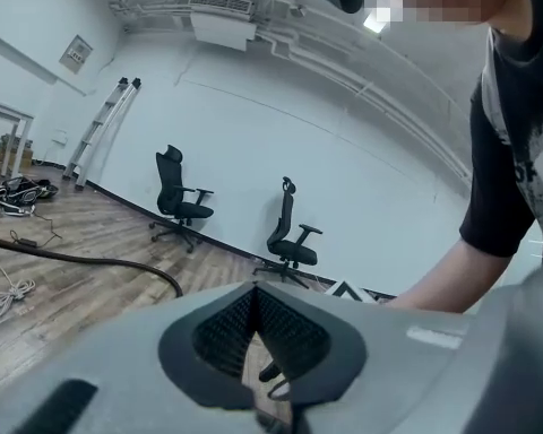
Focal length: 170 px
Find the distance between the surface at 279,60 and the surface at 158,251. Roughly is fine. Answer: 3.2 metres
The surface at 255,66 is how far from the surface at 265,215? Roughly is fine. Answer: 2.3 metres
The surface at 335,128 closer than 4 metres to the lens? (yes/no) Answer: yes
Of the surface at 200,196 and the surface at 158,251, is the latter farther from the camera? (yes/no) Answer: no
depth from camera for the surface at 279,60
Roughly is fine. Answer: 2.1 metres
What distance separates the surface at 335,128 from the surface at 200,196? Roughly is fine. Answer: 2.2 metres
